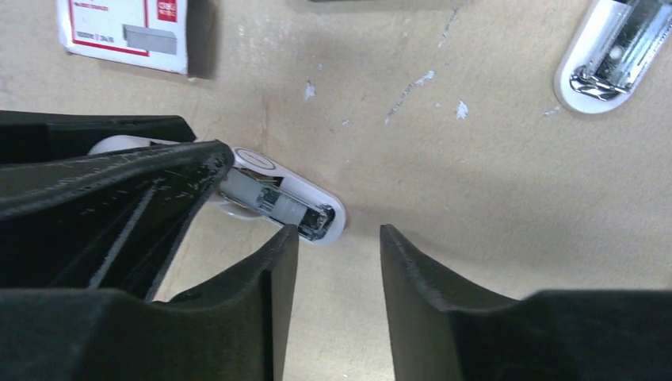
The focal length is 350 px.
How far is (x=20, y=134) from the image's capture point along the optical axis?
98 millimetres

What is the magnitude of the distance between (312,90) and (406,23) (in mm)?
51

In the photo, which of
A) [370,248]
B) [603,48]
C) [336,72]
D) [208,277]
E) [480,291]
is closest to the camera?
[480,291]

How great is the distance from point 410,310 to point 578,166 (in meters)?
0.114

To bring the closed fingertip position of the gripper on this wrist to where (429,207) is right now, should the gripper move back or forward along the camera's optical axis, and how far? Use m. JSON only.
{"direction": "forward", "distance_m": 0.020}

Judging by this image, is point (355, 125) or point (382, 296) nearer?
point (355, 125)

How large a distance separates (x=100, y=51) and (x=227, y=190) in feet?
0.310

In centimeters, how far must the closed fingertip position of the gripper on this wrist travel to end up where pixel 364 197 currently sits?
3.2

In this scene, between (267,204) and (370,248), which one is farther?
(370,248)

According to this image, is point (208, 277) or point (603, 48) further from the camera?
point (208, 277)

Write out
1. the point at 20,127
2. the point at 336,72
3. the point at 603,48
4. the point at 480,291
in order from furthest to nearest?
1. the point at 336,72
2. the point at 603,48
3. the point at 20,127
4. the point at 480,291

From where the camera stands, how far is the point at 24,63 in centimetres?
19.6

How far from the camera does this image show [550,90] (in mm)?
144

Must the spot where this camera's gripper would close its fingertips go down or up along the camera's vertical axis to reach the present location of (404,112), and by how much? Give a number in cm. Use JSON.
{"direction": "up", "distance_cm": 5.4}

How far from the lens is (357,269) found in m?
0.189

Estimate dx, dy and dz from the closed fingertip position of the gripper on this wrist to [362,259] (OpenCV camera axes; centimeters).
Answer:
(1.2, 1.9, 3.6)

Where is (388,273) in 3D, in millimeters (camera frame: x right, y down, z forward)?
(17, 29, 128)

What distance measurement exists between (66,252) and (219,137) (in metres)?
0.102

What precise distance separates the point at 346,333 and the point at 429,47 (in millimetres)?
160

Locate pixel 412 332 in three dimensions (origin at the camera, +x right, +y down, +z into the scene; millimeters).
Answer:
(18, 34, 87)

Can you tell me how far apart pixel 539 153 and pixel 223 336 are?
5.84 inches

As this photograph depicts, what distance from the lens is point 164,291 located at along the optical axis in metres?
0.225

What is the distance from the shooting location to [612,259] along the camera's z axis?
0.158 metres

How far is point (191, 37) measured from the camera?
6.19 inches

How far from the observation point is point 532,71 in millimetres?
143

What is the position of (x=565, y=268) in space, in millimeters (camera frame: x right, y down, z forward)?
(107, 35, 164)

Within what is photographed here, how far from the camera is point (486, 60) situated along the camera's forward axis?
0.145m
